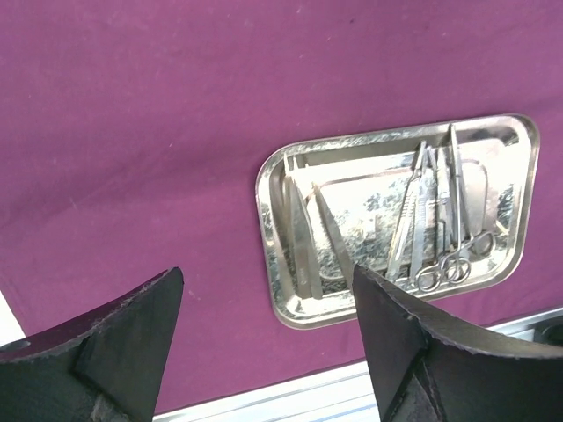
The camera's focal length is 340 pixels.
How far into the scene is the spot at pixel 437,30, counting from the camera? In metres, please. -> Maybe 0.253 metres.
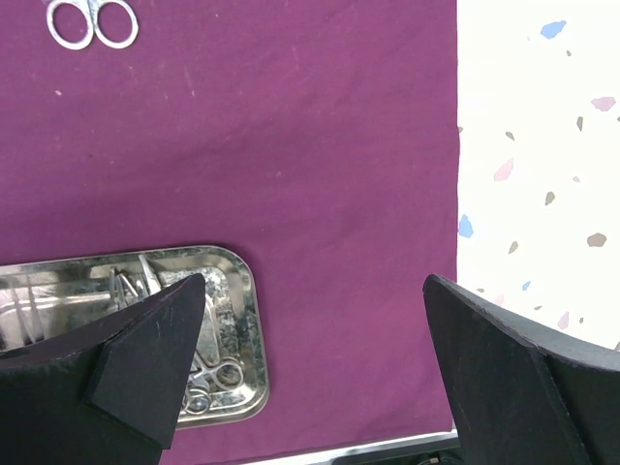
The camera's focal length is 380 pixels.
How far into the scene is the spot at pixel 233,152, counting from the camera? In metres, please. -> Maybe 0.271 metres.
